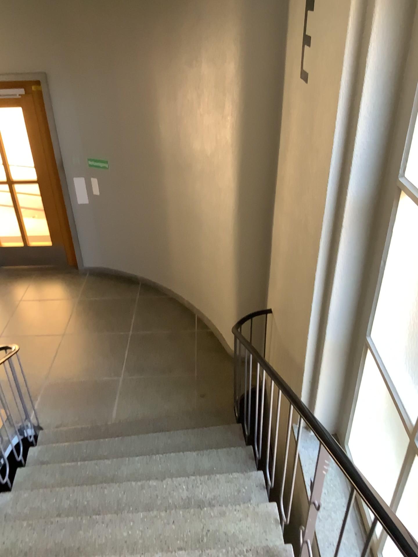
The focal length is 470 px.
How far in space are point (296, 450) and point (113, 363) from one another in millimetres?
2869

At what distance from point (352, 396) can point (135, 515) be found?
1361 mm

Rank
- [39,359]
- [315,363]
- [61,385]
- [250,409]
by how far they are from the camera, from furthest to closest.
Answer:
[39,359] → [61,385] → [250,409] → [315,363]

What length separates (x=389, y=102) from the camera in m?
1.90

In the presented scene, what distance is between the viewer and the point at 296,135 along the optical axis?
3.05 metres

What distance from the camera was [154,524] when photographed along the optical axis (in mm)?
2463

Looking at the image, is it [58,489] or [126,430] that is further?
[126,430]

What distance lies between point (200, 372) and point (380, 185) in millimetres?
2977

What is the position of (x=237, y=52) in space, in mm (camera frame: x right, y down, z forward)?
(208, -1570, 3320)

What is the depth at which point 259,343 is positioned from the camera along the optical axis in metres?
4.01

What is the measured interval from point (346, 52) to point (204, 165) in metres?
2.41

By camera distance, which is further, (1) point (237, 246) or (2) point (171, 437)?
(1) point (237, 246)

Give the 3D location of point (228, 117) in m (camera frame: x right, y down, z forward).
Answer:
(0.16, -1.21, 3.64)

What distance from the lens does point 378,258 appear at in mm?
2145

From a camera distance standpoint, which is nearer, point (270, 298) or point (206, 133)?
point (270, 298)

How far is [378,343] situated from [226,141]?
2.16 meters

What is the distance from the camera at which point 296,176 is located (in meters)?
3.13

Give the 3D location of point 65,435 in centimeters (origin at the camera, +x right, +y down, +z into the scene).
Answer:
(-111, 126, 362)

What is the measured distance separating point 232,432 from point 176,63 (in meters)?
3.16

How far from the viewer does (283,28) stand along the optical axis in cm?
289

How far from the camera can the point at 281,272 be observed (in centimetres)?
340

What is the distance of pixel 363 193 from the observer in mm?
2086

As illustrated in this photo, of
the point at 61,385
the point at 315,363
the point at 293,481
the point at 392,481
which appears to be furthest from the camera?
the point at 61,385
